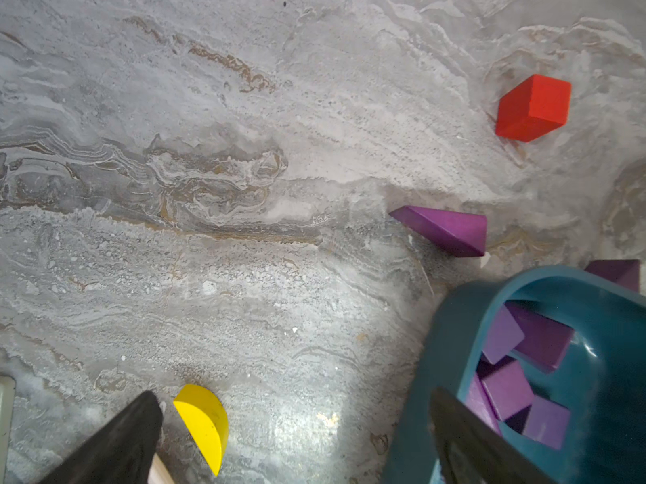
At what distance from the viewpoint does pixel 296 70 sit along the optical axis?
0.697ft

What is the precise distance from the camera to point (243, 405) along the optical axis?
0.190m

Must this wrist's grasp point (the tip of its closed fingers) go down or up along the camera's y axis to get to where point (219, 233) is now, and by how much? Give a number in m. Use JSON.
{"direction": "up", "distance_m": 0.058}

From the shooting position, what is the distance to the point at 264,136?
0.672 ft

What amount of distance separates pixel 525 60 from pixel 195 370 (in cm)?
34.6

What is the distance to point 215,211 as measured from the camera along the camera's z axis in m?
0.195

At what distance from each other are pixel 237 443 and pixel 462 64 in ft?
1.064

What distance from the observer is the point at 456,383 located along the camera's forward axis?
0.152 metres

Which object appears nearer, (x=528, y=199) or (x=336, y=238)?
(x=336, y=238)

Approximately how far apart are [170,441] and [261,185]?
184mm

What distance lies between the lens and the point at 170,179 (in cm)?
19.1

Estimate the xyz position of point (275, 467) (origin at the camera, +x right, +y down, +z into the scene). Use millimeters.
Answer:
(-34, 152, 191)

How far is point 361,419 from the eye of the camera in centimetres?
20.3

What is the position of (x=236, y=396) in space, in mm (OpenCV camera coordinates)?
(-63, 105, 189)

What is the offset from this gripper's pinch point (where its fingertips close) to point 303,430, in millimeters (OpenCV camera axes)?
(-5, 76, 102)

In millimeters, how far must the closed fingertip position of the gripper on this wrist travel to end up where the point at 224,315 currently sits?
116

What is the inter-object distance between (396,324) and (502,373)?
2.72 inches

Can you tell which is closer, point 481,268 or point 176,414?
point 176,414

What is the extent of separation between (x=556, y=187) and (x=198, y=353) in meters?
0.306

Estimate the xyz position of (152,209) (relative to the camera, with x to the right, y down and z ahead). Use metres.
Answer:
(-0.125, -0.022, 0.188)

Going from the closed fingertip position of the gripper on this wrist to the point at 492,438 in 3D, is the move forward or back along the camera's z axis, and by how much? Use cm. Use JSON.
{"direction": "back", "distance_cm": 2.1}

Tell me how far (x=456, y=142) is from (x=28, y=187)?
0.323m

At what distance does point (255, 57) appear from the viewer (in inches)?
8.18

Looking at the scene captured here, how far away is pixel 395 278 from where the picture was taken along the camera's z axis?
0.704ft
